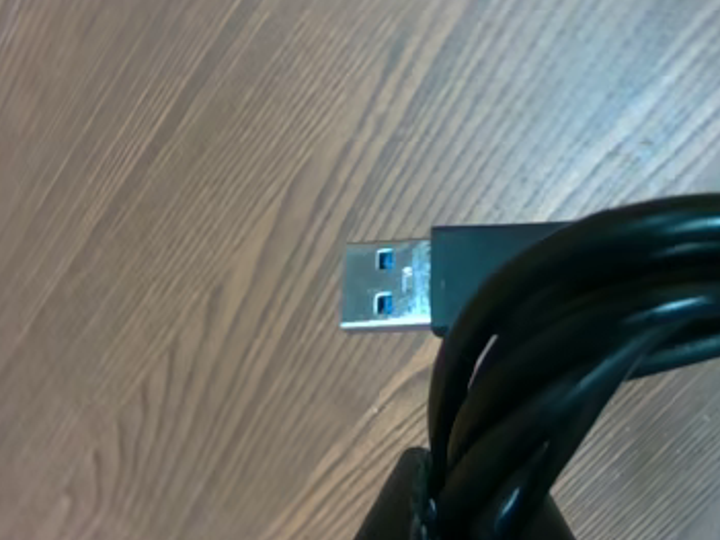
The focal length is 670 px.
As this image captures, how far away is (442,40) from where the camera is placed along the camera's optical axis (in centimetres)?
35.2

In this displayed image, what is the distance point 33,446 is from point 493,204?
1.162ft

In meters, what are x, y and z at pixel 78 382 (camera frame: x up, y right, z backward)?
(-0.073, -0.178, -0.472)

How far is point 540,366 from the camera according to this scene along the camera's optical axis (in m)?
0.077

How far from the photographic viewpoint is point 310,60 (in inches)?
15.23

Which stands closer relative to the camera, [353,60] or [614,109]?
[614,109]

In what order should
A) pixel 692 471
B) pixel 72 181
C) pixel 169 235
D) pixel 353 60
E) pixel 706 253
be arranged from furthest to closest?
pixel 72 181
pixel 169 235
pixel 353 60
pixel 692 471
pixel 706 253

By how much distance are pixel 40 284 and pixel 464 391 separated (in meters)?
0.453

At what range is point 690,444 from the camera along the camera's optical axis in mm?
311

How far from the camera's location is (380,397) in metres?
0.381

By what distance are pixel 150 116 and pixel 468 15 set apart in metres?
0.208

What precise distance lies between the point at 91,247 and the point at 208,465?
0.517 ft

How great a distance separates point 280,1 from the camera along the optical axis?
1.288ft

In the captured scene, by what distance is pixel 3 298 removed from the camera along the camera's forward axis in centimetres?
49.6

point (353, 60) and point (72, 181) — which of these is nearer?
point (353, 60)

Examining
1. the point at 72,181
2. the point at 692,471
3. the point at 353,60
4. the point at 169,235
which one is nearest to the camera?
the point at 692,471

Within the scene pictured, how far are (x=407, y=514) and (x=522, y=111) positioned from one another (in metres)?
0.296

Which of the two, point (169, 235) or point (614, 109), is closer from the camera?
point (614, 109)

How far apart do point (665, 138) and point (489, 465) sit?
27.9 cm

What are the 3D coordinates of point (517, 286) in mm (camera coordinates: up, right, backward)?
(-2, 20, -80)

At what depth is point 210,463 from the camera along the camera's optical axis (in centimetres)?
43.3

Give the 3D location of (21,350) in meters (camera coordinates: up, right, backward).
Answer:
(-0.053, -0.221, -0.492)

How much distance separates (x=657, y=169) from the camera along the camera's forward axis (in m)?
0.309
